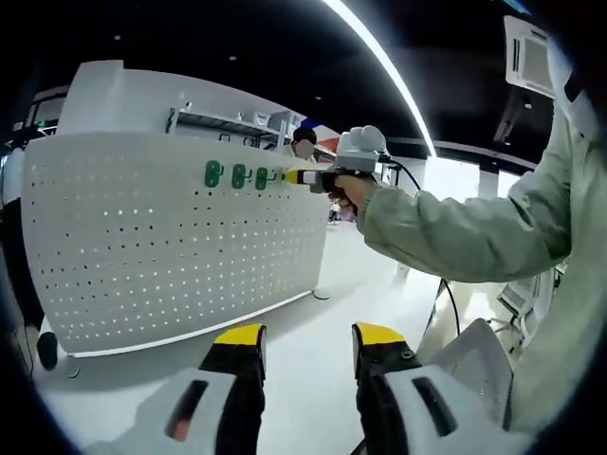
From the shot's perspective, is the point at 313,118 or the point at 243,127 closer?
the point at 243,127

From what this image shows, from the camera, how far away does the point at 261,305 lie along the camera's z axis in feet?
1.488

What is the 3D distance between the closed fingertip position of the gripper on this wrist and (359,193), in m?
0.212

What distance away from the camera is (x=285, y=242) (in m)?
0.464

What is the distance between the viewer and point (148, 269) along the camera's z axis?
0.241 m

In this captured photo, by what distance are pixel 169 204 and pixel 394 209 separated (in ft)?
1.066

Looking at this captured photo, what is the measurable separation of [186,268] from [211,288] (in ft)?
0.230

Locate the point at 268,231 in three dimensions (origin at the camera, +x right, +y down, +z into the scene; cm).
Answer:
(-7.9, 0.0, 41.8)

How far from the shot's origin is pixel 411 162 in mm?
5182

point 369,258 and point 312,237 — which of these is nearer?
point 312,237

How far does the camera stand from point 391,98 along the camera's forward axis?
2727 mm

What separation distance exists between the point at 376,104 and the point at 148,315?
4.147 m

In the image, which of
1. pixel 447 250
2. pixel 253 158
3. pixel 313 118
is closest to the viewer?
pixel 447 250

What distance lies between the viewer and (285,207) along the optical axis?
0.435m

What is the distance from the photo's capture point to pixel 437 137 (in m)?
3.859

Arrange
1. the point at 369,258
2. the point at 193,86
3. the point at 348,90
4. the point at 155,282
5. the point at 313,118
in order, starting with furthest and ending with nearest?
the point at 313,118 > the point at 348,90 > the point at 193,86 > the point at 369,258 > the point at 155,282

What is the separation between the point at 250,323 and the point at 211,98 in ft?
10.004

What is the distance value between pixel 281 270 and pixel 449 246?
1.206ft

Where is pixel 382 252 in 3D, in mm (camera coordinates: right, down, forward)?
(114, 31, 285)

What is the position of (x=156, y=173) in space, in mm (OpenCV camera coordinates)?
(-219, -84, 223)

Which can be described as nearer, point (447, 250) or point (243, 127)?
point (447, 250)

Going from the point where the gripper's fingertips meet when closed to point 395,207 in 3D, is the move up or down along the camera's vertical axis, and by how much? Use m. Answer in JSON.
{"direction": "up", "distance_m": 0.084}

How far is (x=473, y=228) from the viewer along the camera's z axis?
0.189 m

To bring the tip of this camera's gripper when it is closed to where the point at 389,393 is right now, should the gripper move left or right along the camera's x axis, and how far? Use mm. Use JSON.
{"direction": "right", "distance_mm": 30}

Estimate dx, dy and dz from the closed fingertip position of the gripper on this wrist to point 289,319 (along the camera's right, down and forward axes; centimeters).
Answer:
(-3.8, 16.0, 32.3)

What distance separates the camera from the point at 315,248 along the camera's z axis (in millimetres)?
560

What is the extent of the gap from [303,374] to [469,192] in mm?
6159
